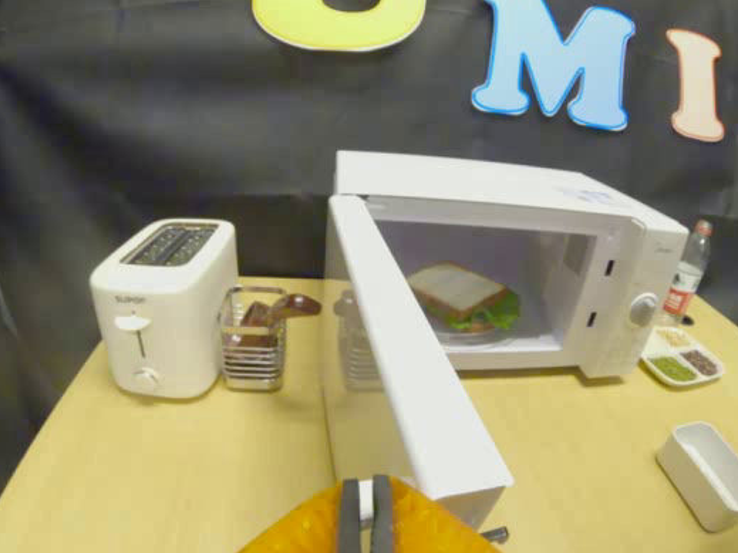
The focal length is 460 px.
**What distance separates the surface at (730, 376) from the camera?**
The camera is 0.599 meters from the surface at (730, 376).

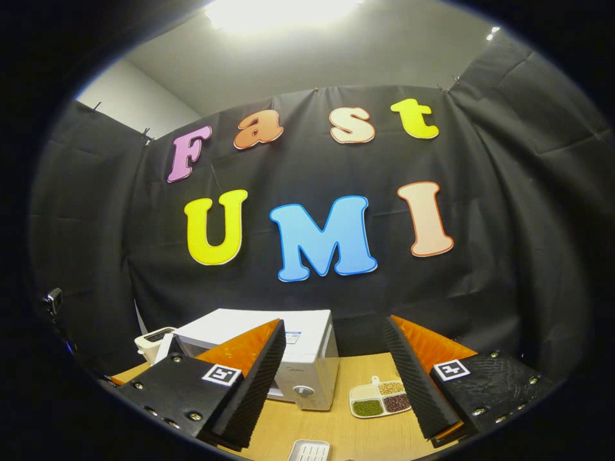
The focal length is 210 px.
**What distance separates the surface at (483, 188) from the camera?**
The camera is 0.577 meters from the surface at (483, 188).

